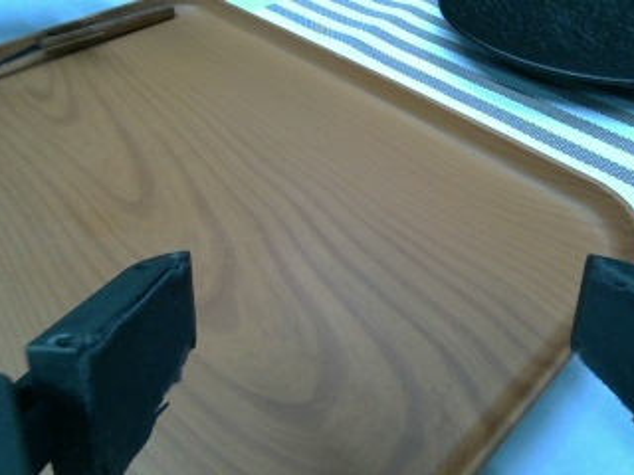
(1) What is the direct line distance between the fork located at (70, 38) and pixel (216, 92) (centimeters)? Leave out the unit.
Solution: 13.8
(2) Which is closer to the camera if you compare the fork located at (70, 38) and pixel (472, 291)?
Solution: pixel (472, 291)
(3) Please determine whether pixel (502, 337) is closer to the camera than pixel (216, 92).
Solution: yes
